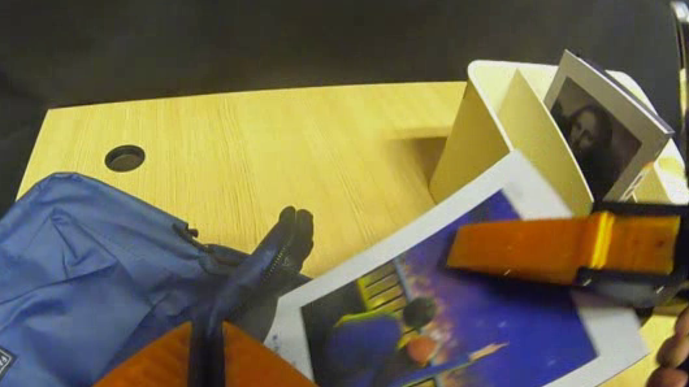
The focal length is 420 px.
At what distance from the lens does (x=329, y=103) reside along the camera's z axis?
0.661 metres

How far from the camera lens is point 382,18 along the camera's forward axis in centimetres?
58.3

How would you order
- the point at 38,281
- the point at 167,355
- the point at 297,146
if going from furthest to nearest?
the point at 297,146 → the point at 38,281 → the point at 167,355

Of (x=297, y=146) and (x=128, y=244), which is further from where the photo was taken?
(x=297, y=146)

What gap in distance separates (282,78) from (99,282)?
471mm

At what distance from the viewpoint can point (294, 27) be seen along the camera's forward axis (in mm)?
553

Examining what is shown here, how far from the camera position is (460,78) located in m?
0.763

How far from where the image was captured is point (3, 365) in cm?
20.4

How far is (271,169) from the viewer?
545 millimetres

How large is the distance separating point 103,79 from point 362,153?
40.7cm

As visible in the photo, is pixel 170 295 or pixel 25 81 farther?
pixel 25 81

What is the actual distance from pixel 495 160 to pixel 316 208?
226mm

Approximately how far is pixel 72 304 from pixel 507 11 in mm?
759

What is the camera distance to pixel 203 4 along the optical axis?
1.546ft

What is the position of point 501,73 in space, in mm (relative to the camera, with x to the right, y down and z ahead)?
(205, -156, 474)

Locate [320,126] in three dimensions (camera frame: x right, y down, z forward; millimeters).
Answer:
(-34, -113, 620)

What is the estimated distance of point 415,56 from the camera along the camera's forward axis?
678 mm

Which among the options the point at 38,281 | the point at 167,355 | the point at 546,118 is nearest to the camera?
the point at 167,355

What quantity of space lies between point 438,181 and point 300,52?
29.4 centimetres

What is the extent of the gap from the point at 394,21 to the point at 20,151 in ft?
2.182

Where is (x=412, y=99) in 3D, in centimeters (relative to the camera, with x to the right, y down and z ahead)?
(12.6, -17.8, 70.6)

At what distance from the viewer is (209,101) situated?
61.4 cm

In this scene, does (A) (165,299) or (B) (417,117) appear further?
(B) (417,117)
